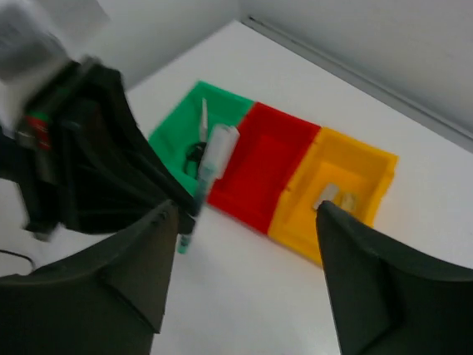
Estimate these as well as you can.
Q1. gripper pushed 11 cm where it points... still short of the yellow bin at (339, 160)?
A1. Yes

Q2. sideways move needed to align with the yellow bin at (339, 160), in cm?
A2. Just about 14.5 cm to the right.

